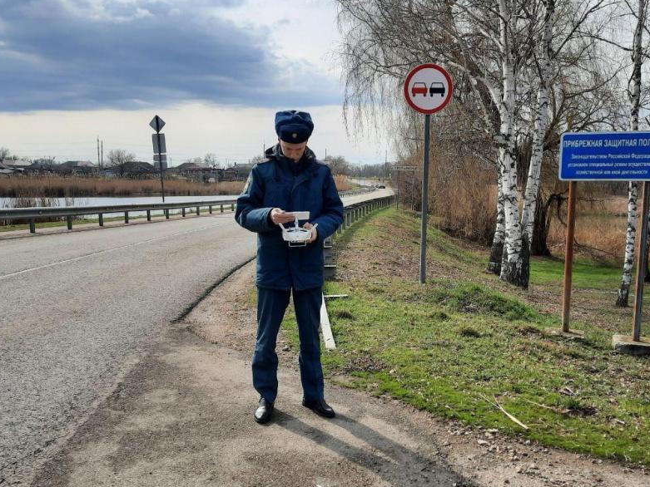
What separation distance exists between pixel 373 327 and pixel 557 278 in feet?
49.2

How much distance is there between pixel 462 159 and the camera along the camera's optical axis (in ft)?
59.3

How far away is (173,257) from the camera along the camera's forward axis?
41.2ft

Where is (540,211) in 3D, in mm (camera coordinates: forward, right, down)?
(24228, 9775, -1451)

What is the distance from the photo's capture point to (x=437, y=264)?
15366 millimetres

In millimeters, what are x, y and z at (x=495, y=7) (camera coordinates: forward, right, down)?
(12629, 3986, -5522)

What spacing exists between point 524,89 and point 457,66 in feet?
10.3

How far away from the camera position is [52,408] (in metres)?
4.16

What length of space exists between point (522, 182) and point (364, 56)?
8.96 metres

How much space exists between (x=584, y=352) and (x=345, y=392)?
2.93m

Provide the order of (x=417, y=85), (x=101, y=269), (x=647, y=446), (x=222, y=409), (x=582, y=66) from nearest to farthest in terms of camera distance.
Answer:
1. (x=647, y=446)
2. (x=222, y=409)
3. (x=417, y=85)
4. (x=101, y=269)
5. (x=582, y=66)

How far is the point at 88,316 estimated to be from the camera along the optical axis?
704 cm

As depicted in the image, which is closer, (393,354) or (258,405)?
(258,405)

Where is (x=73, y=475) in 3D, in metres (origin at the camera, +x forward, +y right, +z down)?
(3.18, -1.44, 1.34)

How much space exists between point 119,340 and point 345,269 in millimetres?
5330

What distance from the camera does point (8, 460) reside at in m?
3.38

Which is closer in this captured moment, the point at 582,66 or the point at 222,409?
the point at 222,409

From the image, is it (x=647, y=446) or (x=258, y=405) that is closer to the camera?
(x=647, y=446)

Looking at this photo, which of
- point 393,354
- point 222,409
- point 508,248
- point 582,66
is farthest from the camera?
point 582,66

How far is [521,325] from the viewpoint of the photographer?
22.1ft

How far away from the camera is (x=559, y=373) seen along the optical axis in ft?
16.0

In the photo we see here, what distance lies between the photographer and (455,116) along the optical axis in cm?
1658

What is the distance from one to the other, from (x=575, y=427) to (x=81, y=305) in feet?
21.1
